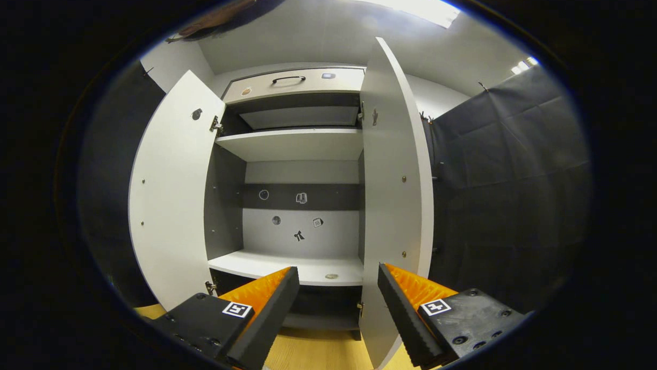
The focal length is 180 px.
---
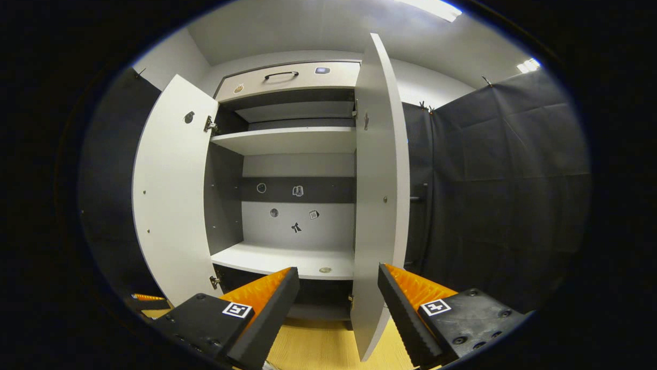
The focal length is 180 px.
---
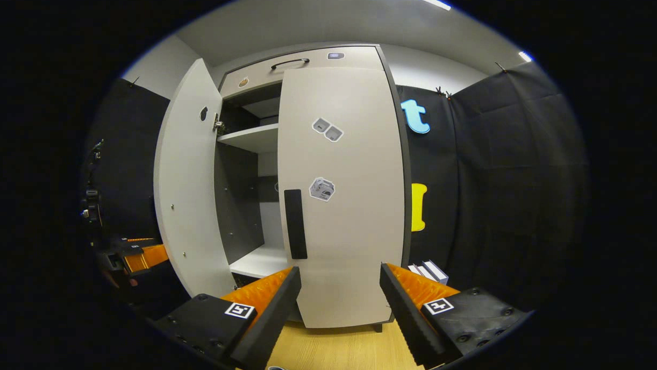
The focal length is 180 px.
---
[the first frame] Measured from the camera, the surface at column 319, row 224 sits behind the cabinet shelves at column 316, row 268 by 188 millimetres.
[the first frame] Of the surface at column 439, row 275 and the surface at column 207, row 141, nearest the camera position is the surface at column 207, row 141.
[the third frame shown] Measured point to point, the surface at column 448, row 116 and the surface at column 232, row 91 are 1191 millimetres apart.
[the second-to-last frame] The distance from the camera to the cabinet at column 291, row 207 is 712 millimetres.
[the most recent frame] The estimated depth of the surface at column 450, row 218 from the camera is 831 millimetres.
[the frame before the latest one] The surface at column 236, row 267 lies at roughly 423 millimetres from the camera.
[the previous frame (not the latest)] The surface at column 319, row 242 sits 699 millimetres from the camera.
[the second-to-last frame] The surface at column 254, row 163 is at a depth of 726 millimetres.
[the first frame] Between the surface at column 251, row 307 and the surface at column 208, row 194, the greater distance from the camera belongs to the surface at column 208, row 194.
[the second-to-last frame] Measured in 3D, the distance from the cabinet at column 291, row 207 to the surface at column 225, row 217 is 282 millimetres.
